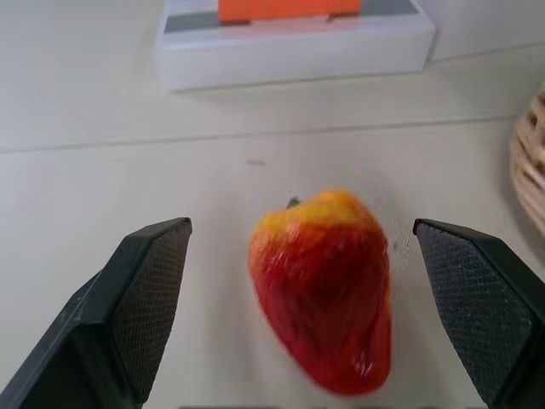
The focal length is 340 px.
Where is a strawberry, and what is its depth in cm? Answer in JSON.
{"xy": [324, 285], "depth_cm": 9.7}
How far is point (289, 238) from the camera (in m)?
0.102
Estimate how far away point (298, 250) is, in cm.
9.9
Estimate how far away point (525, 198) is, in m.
0.150
